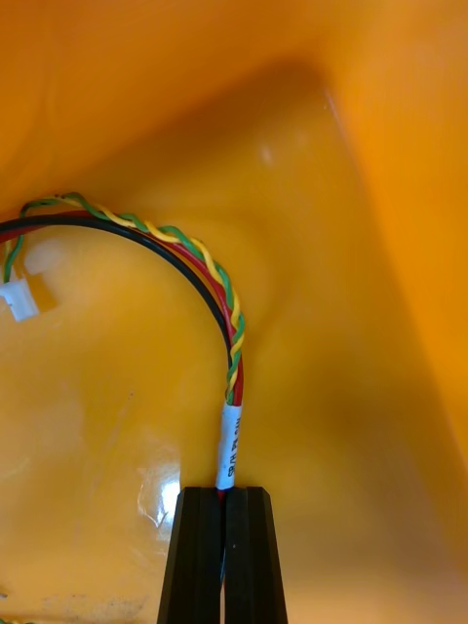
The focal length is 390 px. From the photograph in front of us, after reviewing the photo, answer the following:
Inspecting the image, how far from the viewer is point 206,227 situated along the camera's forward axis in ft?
0.256

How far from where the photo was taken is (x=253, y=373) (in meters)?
0.089

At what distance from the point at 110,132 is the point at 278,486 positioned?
91mm

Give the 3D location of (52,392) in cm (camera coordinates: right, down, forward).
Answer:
(-4.0, 1.9, 8.9)

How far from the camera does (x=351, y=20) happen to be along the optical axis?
68 millimetres

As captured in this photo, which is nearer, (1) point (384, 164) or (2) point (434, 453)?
(1) point (384, 164)

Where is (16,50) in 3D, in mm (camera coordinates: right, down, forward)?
(-38, -47, 69)

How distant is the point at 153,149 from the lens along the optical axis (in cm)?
7.4

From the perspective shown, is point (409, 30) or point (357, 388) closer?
point (409, 30)

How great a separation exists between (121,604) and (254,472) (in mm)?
62

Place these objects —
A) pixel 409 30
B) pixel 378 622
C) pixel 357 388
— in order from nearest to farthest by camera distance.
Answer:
1. pixel 409 30
2. pixel 357 388
3. pixel 378 622

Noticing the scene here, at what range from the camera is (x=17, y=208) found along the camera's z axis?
0.077 m

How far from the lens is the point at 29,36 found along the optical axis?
0.225ft

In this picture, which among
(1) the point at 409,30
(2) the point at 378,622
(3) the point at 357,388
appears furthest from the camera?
(2) the point at 378,622

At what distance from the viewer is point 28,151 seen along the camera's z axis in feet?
0.244

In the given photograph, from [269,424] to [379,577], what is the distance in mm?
63

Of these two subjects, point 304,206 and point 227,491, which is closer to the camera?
point 304,206

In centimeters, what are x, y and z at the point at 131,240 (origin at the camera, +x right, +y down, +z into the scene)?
(-1.9, -1.4, 7.7)

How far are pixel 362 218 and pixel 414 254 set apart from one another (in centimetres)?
1.4

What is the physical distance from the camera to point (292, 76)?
7.0 centimetres

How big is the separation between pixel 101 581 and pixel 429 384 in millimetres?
105

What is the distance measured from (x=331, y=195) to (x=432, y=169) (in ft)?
0.067

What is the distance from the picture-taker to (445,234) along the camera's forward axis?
0.079 metres
